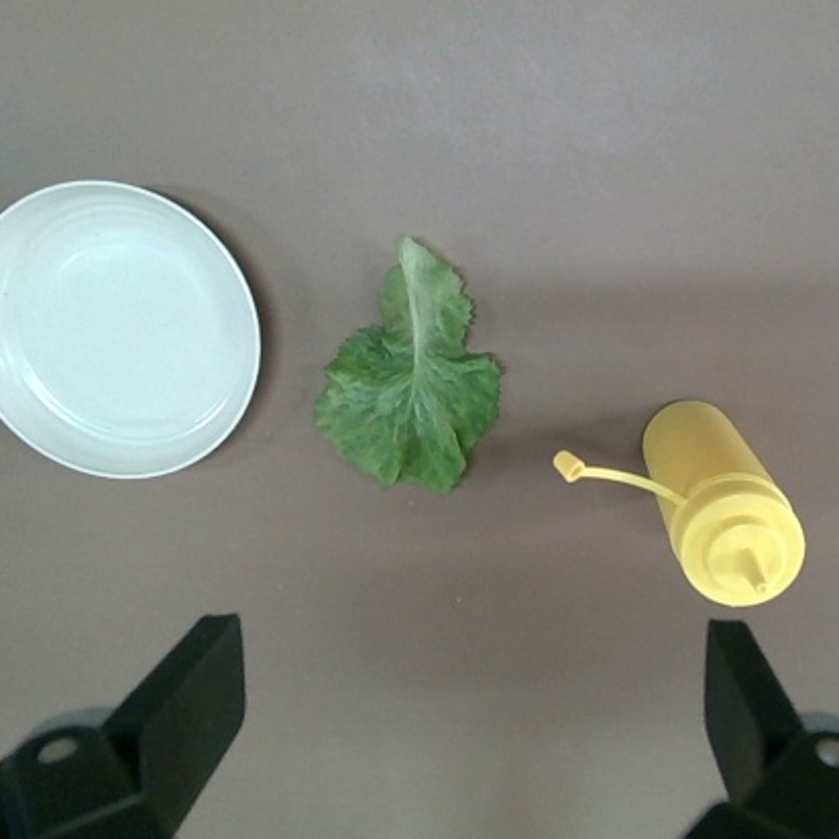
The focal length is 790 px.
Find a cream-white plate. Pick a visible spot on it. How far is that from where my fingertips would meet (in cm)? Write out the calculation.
Where the fingertips would meet: pixel (482, 640), depth: about 16.4 cm
Cream-white plate: pixel (110, 334), depth: about 53.3 cm
Forward = object depth - fingertip depth = 53.3 - 16.4 = 36.9 cm
Right of the fingertips: about -27.7 cm
Down from the fingertips: about -7.2 cm
Distance = sqrt(forward^2 + right^2 + down^2) = sqrt(36.9^2 + (-27.7)^2 + (-7.2)^2) = 46.7 cm
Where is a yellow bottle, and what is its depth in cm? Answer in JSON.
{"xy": [730, 522], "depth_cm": 38.0}
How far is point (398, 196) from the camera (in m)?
0.515
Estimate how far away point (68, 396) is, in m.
0.542
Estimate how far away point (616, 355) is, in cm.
53.5
